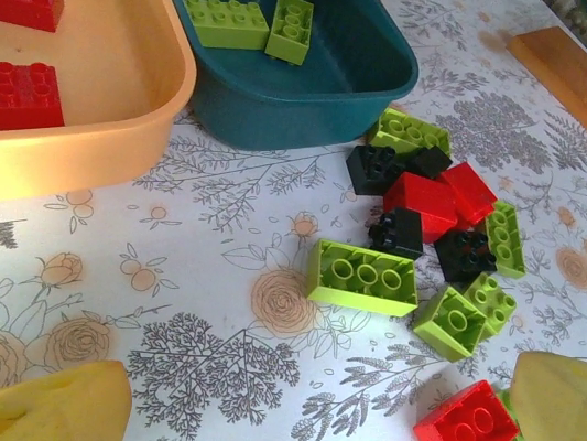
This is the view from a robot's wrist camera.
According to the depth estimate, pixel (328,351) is 241 millimetres from the camera.
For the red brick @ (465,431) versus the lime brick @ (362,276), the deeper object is the lime brick.
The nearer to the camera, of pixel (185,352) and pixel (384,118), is pixel (185,352).
